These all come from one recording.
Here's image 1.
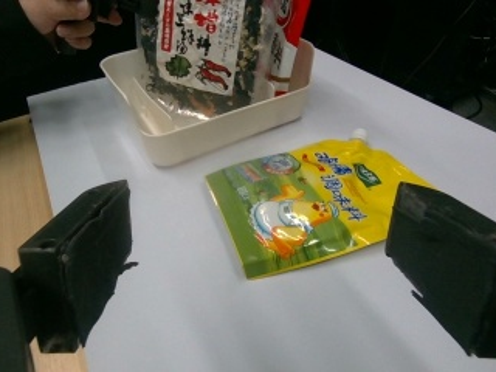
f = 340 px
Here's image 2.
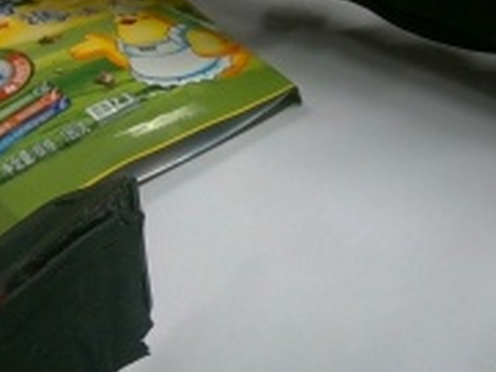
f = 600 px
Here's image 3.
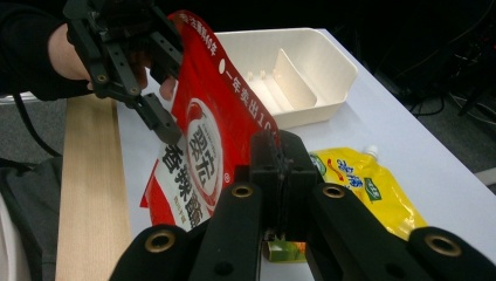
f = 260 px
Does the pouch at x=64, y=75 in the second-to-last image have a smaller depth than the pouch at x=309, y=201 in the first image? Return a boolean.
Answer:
True
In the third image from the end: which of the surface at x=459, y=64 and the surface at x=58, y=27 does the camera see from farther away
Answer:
surface at x=459, y=64
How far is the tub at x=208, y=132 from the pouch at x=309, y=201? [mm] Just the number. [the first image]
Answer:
139
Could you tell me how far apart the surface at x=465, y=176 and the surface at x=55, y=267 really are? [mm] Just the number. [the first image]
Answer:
409
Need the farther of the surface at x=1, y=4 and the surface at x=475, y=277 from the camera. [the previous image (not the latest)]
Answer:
surface at x=1, y=4
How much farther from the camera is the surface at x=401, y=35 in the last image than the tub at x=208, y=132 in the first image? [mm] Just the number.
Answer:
947
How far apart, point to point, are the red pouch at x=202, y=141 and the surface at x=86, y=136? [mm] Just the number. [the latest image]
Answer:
271
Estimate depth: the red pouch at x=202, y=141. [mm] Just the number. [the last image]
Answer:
174
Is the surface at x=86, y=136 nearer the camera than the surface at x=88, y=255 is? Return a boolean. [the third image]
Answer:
False
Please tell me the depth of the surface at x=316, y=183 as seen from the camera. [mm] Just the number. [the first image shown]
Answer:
330
